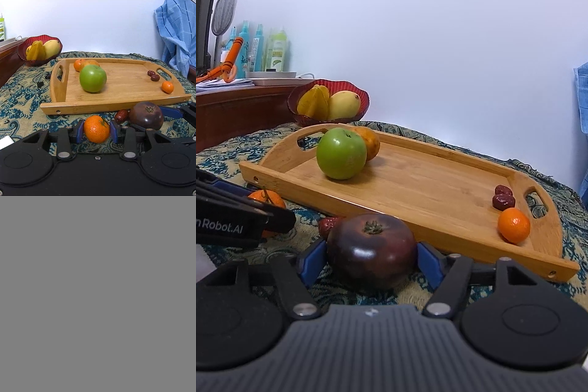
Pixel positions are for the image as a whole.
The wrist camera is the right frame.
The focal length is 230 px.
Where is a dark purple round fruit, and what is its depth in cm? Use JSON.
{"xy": [371, 249], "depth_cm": 12.6}
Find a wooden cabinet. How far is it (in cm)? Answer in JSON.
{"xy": [222, 115], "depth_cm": 43.1}
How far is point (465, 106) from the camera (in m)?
0.653
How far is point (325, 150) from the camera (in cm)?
25.1
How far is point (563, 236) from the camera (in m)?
0.234
